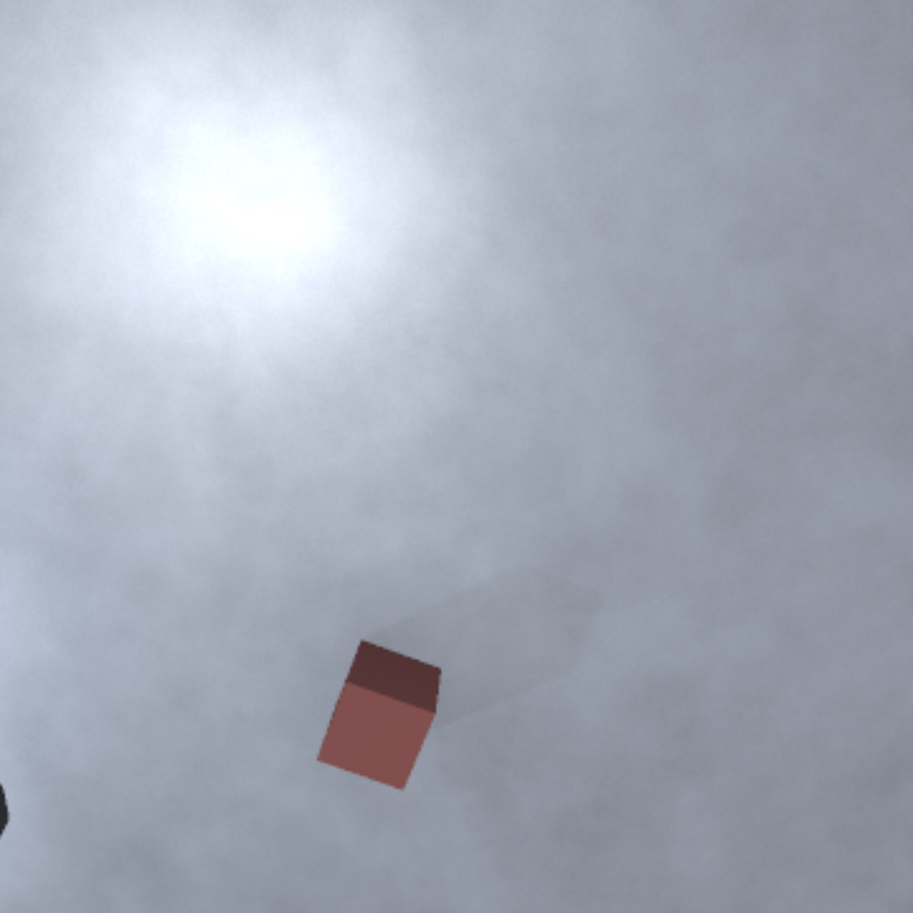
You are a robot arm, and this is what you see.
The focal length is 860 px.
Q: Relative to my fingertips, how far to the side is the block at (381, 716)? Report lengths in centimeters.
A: Left by 3.2 cm
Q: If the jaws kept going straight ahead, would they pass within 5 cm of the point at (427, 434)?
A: Yes
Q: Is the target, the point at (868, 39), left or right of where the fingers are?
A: Right
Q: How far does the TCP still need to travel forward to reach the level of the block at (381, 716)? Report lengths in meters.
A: About 0.176 m
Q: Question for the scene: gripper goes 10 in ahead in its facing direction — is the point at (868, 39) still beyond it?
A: No
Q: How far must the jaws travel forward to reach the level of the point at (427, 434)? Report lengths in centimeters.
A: About 21.1 cm
